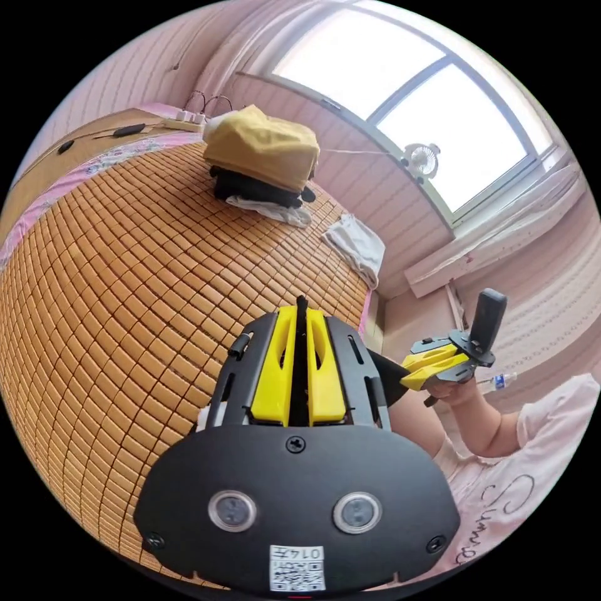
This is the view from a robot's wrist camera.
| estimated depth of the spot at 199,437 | 0.045 meters |
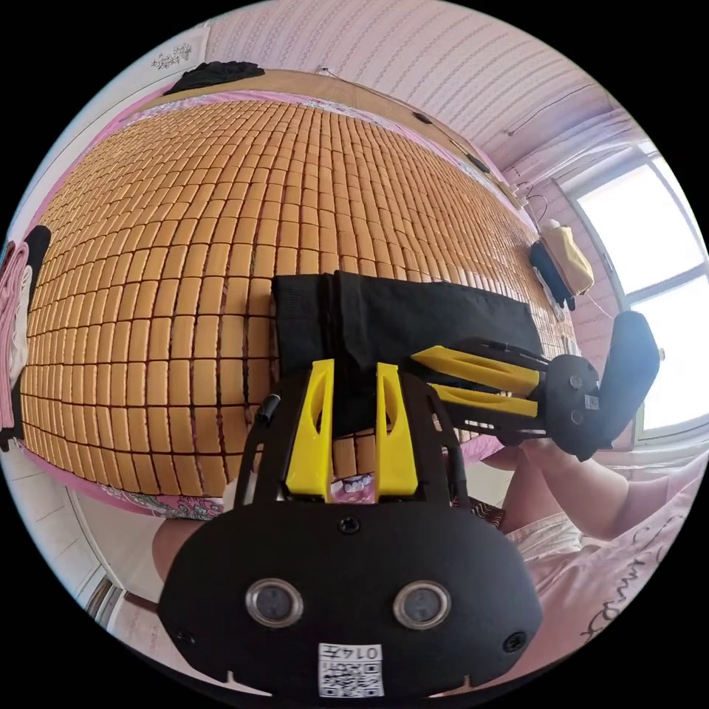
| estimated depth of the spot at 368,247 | 0.258 meters |
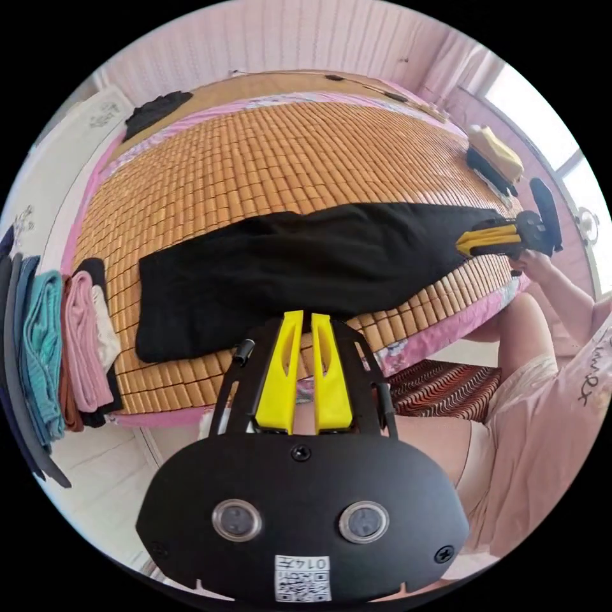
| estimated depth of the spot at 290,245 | 0.270 meters |
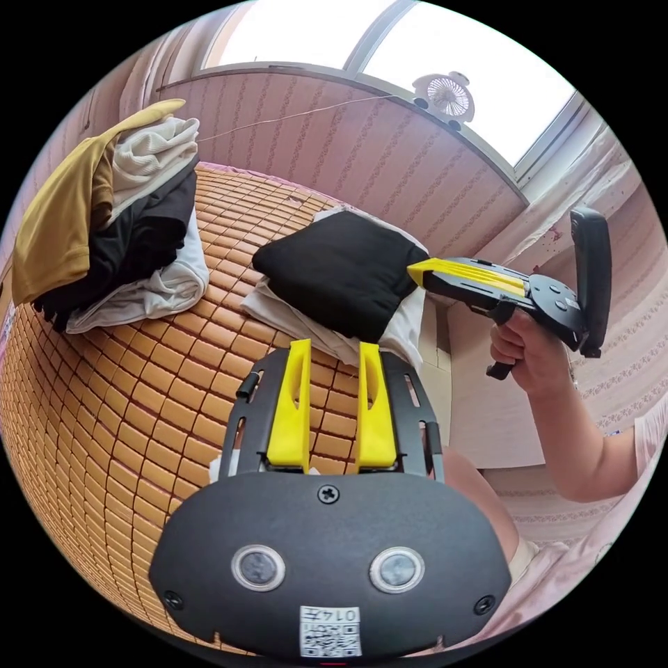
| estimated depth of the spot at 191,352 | 0.234 meters |
